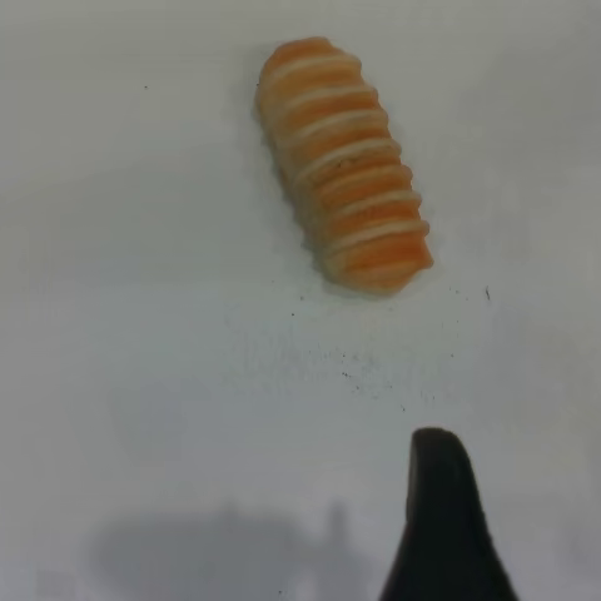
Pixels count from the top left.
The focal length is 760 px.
How wide do my fingers need to spread to hold the bread, in centimeters? Reply in plain English.
Approximately 6.3 cm.
Before I go further, how long is the bread, in centimeters? Reply in plain English.
It comes to about 14.7 cm.
What's the depth to the bread, in centimeters? Reply in plain English.
Maybe 38.8 cm.
